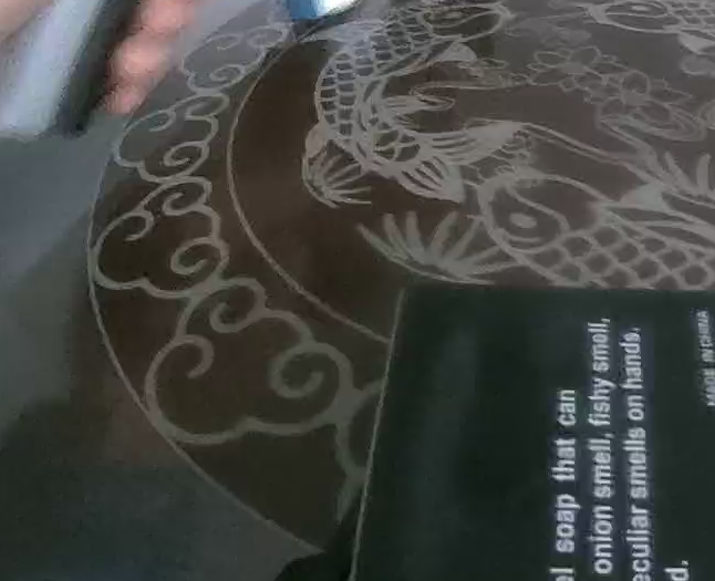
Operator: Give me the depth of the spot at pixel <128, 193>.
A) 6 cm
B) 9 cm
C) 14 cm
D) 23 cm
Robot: D
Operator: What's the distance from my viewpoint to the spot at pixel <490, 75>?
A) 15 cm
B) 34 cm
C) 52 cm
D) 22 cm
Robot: D
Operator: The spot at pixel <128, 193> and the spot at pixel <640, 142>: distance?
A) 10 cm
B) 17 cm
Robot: B
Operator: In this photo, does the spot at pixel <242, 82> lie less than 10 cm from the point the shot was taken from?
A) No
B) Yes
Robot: A
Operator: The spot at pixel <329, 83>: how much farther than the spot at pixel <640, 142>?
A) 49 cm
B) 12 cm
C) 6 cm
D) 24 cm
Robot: C
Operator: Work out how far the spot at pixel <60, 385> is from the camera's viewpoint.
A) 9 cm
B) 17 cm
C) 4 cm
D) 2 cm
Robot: B
